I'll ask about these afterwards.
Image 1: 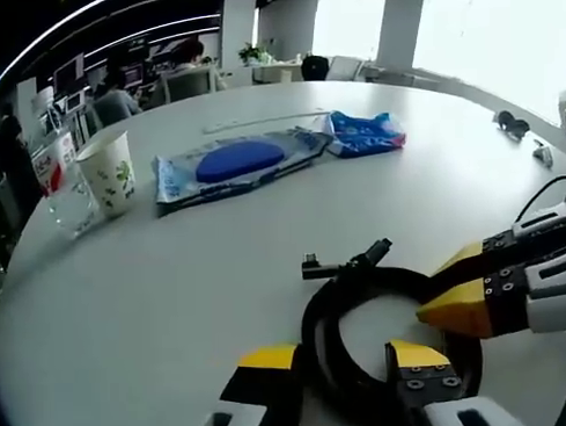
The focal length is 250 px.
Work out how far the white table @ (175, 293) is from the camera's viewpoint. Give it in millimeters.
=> 155
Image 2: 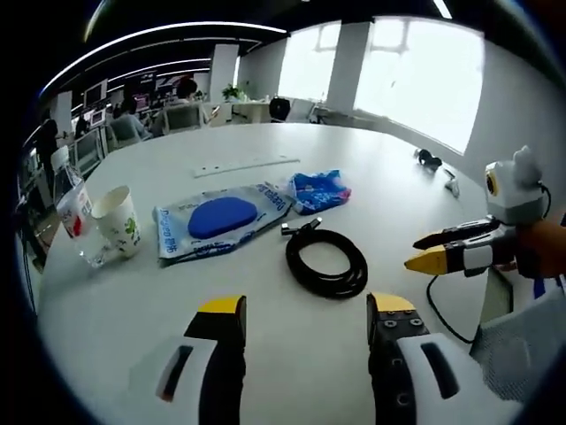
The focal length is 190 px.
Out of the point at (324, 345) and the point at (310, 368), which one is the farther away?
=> point at (324, 345)
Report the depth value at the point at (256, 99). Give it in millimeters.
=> 4514
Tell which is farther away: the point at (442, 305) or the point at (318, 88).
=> point at (318, 88)
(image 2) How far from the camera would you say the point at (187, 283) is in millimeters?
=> 177
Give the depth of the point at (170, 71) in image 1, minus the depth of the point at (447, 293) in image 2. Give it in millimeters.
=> 1448
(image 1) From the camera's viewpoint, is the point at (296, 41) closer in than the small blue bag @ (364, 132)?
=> No
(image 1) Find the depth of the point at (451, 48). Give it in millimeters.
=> 1673
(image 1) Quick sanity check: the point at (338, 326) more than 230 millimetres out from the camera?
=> No
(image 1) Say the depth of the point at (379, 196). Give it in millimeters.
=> 232
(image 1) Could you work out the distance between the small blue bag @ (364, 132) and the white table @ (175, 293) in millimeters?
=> 327
